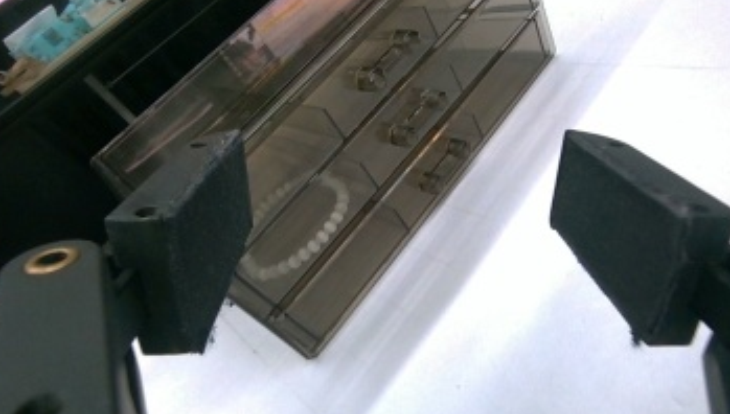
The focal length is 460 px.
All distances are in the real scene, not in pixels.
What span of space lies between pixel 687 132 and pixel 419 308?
14.7 cm

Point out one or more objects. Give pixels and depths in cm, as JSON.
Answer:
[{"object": "tissue box", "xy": [74, 11], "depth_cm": 104.6}]

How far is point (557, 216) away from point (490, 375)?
9.1 cm

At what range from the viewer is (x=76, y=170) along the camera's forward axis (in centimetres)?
142.8

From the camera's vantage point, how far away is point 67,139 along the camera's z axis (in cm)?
138.1

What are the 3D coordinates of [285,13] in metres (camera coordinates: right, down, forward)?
(-0.052, -0.126, 0.292)

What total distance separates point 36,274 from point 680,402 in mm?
173

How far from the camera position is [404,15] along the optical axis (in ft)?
0.66

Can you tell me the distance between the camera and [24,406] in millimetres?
50

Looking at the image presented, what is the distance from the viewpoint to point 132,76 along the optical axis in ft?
4.66

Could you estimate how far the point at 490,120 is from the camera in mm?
258

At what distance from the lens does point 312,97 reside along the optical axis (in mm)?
184

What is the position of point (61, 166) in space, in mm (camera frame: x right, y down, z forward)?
(-928, -126, 1406)

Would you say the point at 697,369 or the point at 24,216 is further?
the point at 24,216

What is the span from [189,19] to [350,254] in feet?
4.99

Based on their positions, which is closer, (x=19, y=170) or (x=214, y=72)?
(x=214, y=72)

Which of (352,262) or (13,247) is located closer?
(352,262)

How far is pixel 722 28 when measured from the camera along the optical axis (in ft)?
0.75
